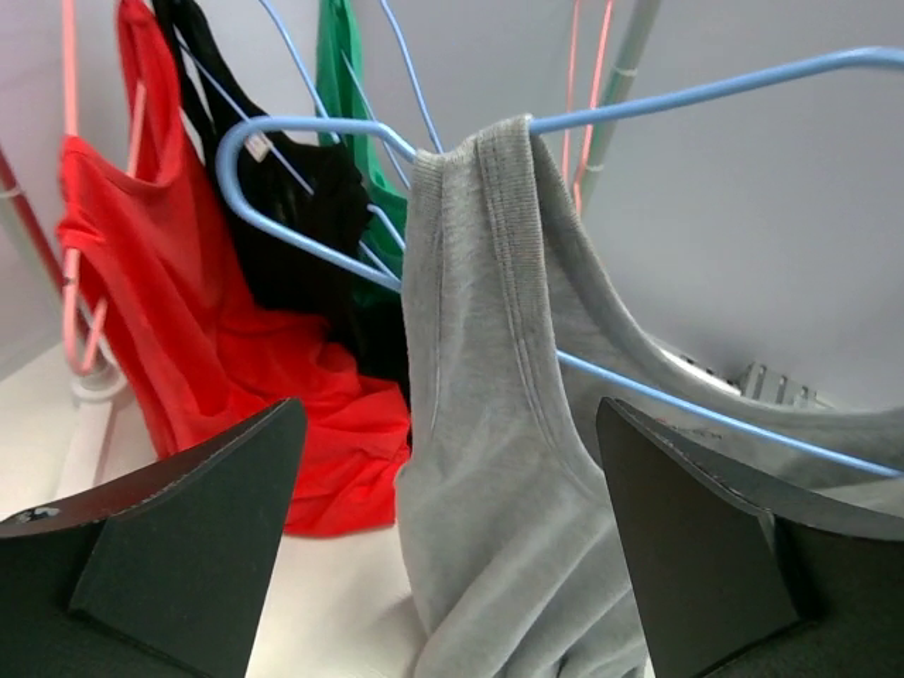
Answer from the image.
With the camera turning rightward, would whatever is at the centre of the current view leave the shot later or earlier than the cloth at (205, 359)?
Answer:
later
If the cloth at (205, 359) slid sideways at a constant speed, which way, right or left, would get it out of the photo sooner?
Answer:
left
